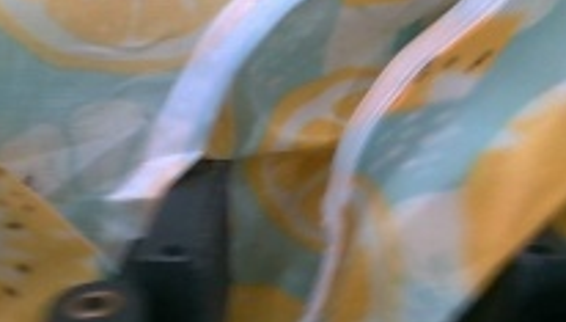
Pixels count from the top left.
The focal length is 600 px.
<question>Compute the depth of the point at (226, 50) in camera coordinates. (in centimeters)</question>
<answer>9.5 centimeters.</answer>
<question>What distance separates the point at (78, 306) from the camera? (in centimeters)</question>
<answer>6.8 centimeters.</answer>
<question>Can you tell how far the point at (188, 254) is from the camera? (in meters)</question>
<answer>0.076 meters.</answer>
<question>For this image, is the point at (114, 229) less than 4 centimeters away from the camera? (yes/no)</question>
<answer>No.</answer>
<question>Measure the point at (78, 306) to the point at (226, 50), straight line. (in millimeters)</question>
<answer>46 millimeters.</answer>
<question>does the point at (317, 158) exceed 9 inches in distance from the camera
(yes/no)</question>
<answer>No.</answer>
